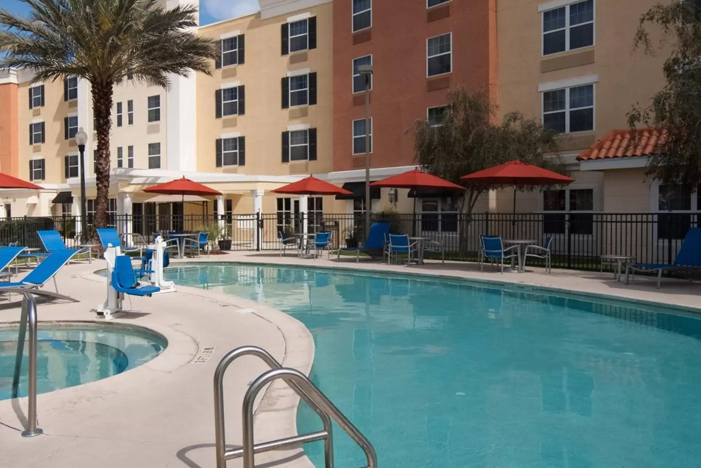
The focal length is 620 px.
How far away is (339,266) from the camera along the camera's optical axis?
710 inches

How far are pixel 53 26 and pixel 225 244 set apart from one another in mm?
9652

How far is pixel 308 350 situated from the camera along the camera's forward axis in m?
6.91

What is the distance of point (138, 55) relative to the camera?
20.8 meters

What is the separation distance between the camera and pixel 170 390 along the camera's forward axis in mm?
5358

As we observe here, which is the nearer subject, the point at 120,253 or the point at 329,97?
the point at 120,253

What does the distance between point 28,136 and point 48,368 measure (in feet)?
130

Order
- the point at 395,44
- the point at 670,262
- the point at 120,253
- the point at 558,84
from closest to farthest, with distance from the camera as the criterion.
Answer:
the point at 120,253
the point at 670,262
the point at 558,84
the point at 395,44

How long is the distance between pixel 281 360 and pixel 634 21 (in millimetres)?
19217

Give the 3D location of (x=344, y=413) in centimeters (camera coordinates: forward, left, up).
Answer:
(570, 6, -164)

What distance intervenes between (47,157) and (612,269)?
3571 centimetres

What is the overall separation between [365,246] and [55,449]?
15.6 metres

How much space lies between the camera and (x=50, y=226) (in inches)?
884

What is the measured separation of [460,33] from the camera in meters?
24.4

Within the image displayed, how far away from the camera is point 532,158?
65.0ft

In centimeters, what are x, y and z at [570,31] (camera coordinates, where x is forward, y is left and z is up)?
(2217, -778, 717)

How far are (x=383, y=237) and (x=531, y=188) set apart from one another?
5.72 metres

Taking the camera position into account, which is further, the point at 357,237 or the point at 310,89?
the point at 310,89

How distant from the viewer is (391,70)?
87.7 ft

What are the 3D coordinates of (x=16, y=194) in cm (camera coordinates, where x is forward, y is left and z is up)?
(3673, 2049, 242)

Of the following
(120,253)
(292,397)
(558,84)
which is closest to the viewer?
(292,397)

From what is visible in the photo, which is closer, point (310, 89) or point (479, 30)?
point (479, 30)

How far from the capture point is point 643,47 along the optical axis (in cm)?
2025
